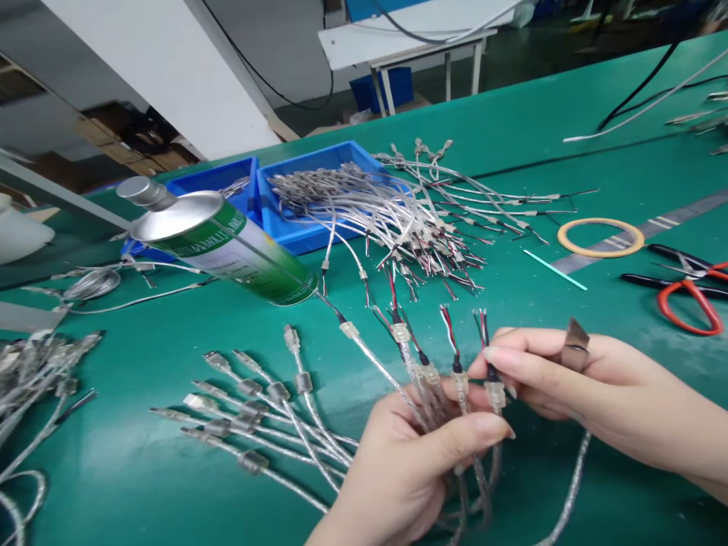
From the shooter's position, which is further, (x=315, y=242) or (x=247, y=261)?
(x=315, y=242)

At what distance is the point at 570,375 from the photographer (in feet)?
0.337

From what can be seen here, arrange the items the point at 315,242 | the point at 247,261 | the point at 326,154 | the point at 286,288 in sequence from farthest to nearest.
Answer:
the point at 326,154 > the point at 315,242 > the point at 286,288 > the point at 247,261

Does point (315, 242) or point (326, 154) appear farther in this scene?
point (326, 154)

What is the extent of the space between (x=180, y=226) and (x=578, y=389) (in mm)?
293

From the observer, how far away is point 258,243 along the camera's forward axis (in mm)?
266

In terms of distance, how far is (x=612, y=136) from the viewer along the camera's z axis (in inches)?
17.19

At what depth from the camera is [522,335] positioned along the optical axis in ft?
0.424

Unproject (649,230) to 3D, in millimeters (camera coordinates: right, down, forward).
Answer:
(383, -76, 277)

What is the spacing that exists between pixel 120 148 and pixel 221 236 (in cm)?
303.1

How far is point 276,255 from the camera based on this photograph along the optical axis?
290 mm

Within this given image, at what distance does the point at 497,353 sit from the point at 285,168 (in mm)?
666

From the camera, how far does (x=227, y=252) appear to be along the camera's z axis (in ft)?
0.810

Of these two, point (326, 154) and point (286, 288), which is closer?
point (286, 288)

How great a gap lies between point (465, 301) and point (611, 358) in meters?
0.178

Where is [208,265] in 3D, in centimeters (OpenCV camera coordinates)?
(-14.9, -0.9, 25.6)

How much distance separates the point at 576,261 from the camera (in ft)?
0.906

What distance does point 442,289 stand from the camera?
0.300 metres

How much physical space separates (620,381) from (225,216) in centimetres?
30.7

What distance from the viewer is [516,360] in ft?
0.386

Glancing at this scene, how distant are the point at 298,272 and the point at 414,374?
237mm

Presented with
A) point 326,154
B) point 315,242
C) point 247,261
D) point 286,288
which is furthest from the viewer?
point 326,154

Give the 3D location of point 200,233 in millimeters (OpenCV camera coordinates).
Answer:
(-136, -44, 223)
